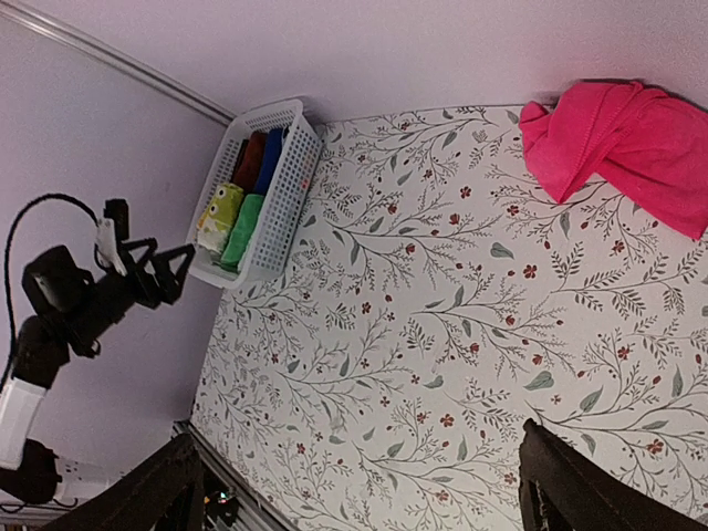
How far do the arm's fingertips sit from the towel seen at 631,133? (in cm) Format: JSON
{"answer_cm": 43.0}
